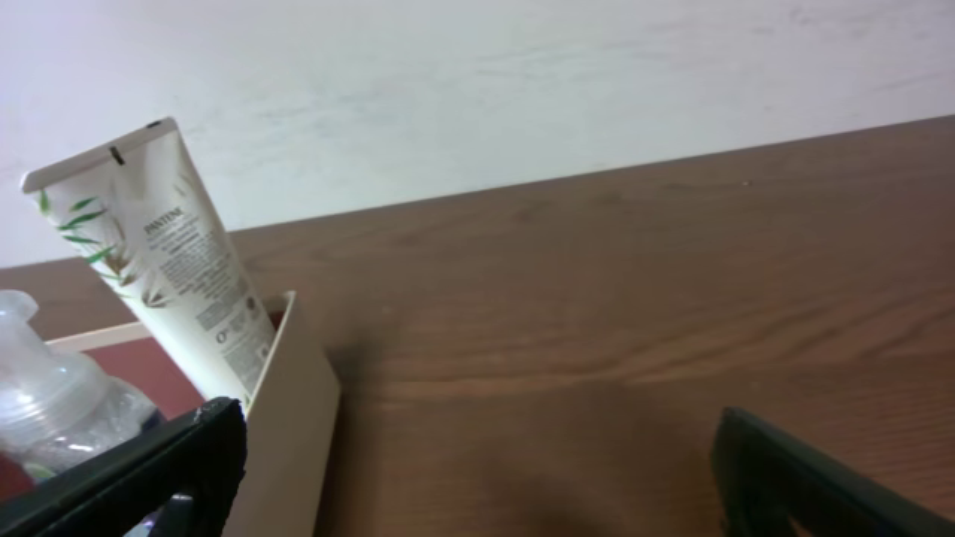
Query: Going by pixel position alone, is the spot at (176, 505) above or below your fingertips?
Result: below
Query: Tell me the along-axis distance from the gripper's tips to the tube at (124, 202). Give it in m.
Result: approximately 0.14m
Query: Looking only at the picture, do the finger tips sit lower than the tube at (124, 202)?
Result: yes
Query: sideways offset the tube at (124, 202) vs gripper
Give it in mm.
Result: left: 161mm
